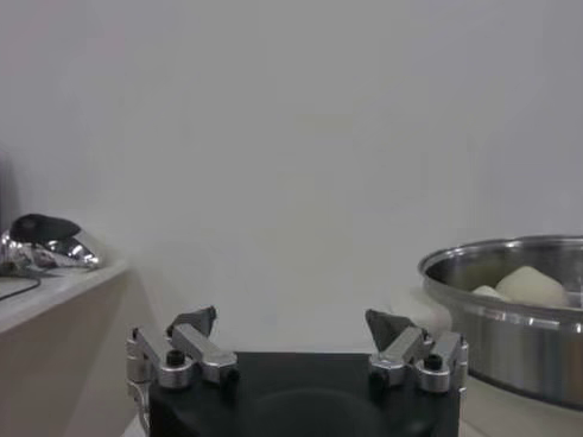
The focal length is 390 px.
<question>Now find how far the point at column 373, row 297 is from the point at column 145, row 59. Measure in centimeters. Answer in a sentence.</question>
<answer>The 3D distance between the point at column 145, row 59 and the point at column 373, row 297 comes to 64 cm.</answer>
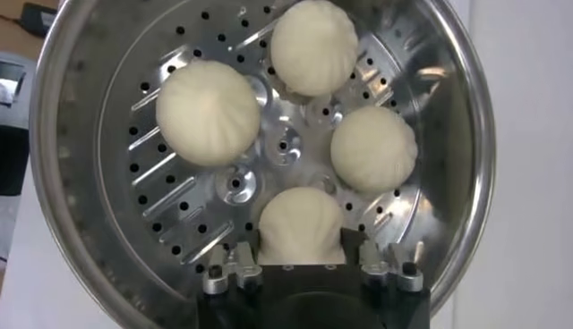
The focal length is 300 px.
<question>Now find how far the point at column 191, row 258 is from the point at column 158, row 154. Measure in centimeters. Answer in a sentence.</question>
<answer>The 3D distance between the point at column 158, row 154 and the point at column 191, row 258 comes to 8 cm.</answer>
